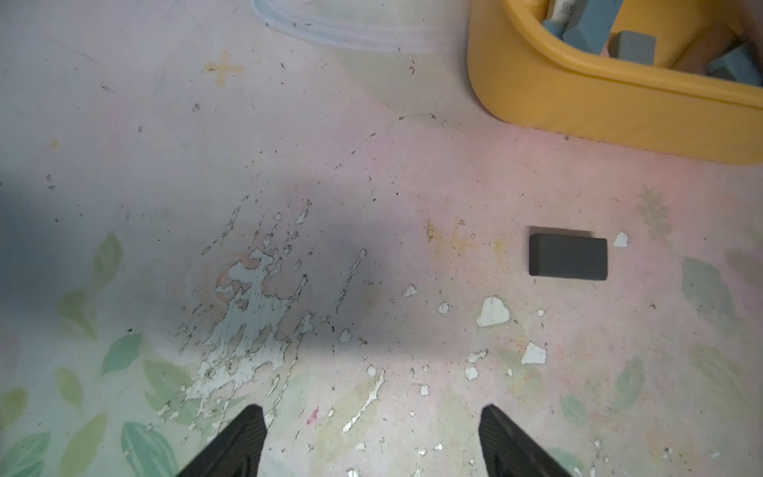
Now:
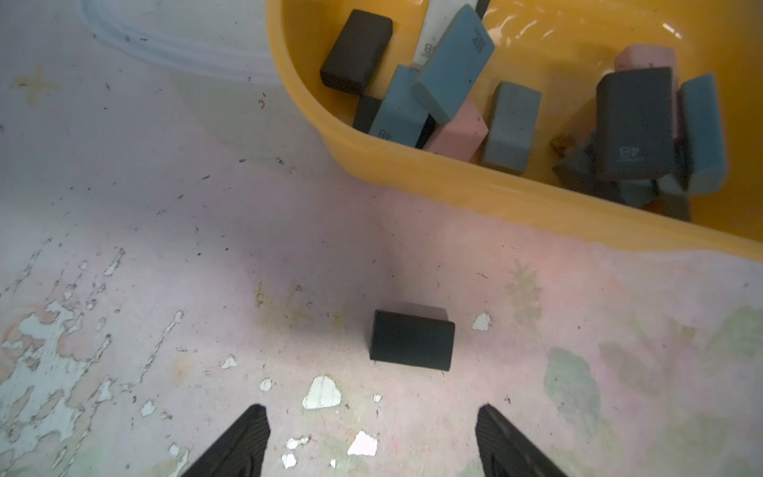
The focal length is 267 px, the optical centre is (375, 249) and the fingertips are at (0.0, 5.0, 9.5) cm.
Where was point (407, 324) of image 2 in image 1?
[565, 241]
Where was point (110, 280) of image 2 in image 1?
[301, 227]
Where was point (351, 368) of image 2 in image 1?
[515, 288]
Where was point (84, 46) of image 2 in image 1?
[259, 33]
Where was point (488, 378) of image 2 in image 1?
[633, 288]
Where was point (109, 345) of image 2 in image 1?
[306, 283]
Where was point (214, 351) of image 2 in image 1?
[397, 281]
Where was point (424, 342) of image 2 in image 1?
[581, 256]
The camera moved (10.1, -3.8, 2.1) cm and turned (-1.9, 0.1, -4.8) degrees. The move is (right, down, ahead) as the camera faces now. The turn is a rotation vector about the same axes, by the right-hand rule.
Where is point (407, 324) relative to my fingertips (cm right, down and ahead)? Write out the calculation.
Same point in image 1: (565, 241)
Lens distortion: small
Without the rotation = (565, 241) rotated by (1.9, -0.1, 4.8) degrees = (565, 248)
Parallax in x = 565 - 407 = 158 px
Pixels from centre = 565 - 375 = 190 px
Depth = (focal length · move right - pixels from centre · move ahead) / parallax = (267 · 10.1 - 190 · 2.1) / 158 = (2696.7 - 399) / 158 = 2297.7 / 158 = 14.5 cm
Right of the camera ≈ 1.7 cm
Down from the camera ≈ 3.8 cm
From the fingertips = (right, down, depth) - fingertips = (1.7, 3.8, 14.5) - (0.0, 5.0, 9.5) = (1.7, -1.2, 5.0) cm
Is that point where the fingertips would close? no
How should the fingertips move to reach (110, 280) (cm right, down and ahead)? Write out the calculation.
Same point in image 1: (301, 227)
Lens distortion: small
Without the rotation = (301, 227) rotated by (1.9, -0.1, 4.8) degrees = (303, 212)
Parallax in x = 303 - 110 = 193 px
Pixels from centre = 303 - 375 = -72 px
Depth = (focal length · move right - pixels from centre · move ahead) / parallax = (267 · 10.1 - (-72) · 2.1) / 193 = (2696.7 - (-151.2)) / 193 = 2847.9 / 193 = 14.8 cm
Right of the camera ≈ -14.7 cm
Down from the camera ≈ 1.5 cm
From the fingertips = (right, down, depth) - fingertips = (-14.7, 1.5, 14.8) - (0.0, 5.0, 9.5) = (-14.7, -3.5, 5.3) cm
Is that point where the fingertips would close? no
